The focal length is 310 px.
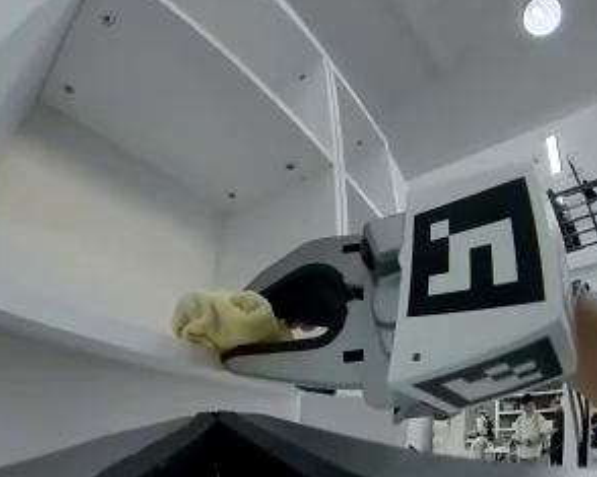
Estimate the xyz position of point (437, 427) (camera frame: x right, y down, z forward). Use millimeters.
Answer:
(639, 788, 1205)

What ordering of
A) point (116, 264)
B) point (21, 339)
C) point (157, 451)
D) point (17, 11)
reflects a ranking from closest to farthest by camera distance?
1. point (157, 451)
2. point (17, 11)
3. point (21, 339)
4. point (116, 264)

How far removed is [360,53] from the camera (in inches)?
145.96

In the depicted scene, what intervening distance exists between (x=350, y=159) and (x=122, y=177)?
0.61 m

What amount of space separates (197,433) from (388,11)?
169.53 inches

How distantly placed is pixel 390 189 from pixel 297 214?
1.180 feet

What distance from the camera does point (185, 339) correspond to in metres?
0.18

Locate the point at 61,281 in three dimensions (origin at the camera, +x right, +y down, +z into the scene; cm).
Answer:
(-29.3, 5.2, 30.6)

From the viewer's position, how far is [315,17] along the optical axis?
330.4 cm

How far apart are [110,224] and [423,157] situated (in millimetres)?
4795

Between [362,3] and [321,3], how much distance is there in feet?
1.51

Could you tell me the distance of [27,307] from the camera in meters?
0.11

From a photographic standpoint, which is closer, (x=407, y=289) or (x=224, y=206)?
(x=407, y=289)

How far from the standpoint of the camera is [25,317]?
11.2 centimetres

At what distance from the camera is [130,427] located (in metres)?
0.34

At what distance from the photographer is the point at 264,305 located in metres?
0.19

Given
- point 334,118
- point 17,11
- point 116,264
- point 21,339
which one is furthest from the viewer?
point 334,118

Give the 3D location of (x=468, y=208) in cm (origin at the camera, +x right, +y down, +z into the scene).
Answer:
(7.1, -1.3, 12.7)

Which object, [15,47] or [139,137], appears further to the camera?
[139,137]

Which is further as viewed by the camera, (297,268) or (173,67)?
(173,67)

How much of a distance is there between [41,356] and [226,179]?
385mm

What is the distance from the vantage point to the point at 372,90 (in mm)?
4148

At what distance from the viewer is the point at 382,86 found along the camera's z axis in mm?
4107
